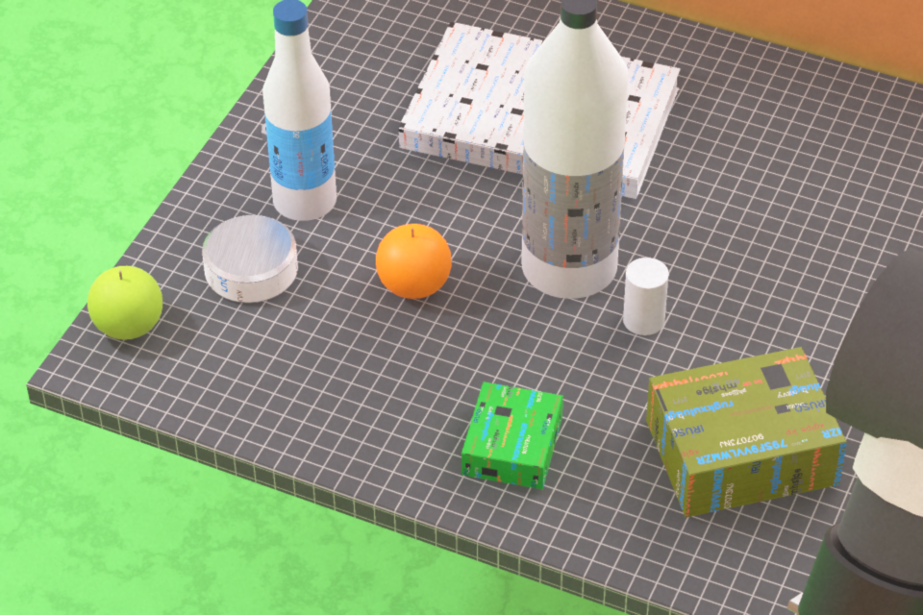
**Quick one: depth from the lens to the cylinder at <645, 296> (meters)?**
approximately 2.11 m

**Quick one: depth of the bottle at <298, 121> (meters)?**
approximately 2.16 m

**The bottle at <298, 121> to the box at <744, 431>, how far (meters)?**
approximately 0.49 m

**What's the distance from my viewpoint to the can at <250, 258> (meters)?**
approximately 2.17 m

